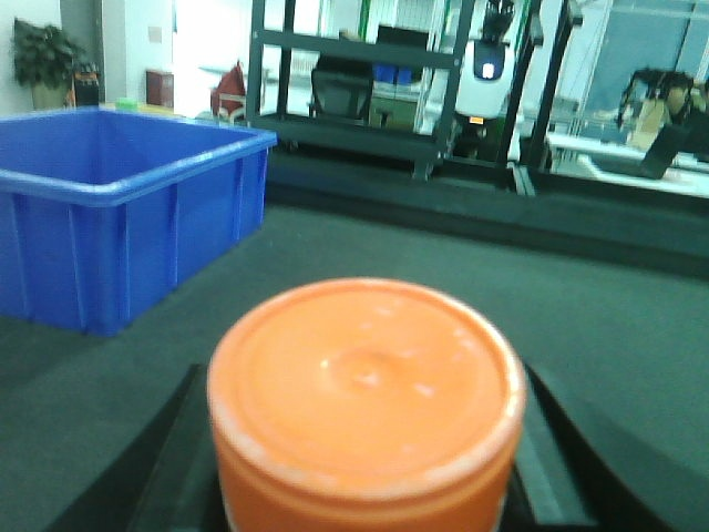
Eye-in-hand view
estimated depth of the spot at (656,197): 67.6 inches
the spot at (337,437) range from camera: 2.9 inches
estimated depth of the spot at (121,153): 40.1 inches
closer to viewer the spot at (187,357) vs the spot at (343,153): the spot at (187,357)
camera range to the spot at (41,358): 21.8 inches
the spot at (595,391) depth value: 24.0 inches
